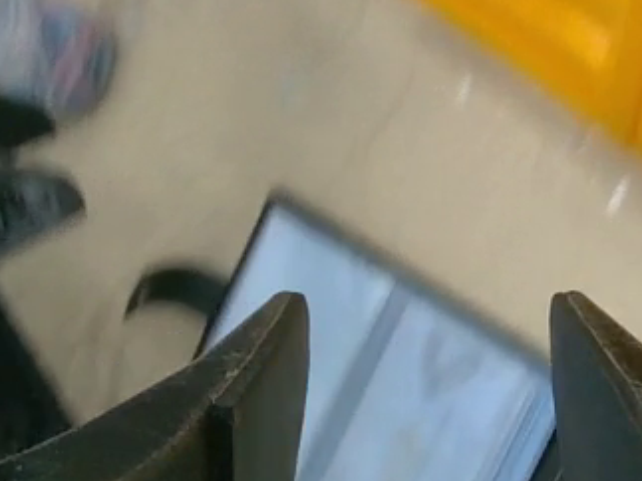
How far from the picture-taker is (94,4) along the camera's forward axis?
445 millimetres

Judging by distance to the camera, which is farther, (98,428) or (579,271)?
(579,271)

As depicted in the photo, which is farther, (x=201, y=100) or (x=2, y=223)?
(x=201, y=100)

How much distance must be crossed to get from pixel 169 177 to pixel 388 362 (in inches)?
5.82

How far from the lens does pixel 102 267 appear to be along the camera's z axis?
1.358 ft

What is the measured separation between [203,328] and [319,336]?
0.067 m

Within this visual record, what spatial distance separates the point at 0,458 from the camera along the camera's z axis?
16.73 inches

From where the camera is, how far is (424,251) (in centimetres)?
30.7

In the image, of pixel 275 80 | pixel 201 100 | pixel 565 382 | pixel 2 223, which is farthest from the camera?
pixel 201 100

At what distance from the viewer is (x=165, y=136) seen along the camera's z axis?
39.9 centimetres

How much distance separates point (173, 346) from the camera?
37.9cm

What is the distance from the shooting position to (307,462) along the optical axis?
31.6 cm

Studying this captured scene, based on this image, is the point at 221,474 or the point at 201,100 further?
the point at 201,100

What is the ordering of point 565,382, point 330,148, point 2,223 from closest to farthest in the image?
point 565,382 < point 2,223 < point 330,148

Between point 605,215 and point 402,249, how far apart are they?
0.077 metres

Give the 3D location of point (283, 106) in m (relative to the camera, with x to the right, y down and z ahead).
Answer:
(-0.014, -0.055, 0.358)

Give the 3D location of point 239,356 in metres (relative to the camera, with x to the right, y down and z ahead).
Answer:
(-0.010, 0.015, 0.113)

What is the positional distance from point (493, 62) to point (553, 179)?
0.163 ft

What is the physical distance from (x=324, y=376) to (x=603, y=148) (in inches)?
5.01

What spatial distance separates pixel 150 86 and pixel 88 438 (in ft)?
1.105

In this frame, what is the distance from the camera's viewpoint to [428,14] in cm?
31.9

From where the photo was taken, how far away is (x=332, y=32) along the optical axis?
0.346m

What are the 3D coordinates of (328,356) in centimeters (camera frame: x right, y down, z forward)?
(0.4, 4.2, 31.6)
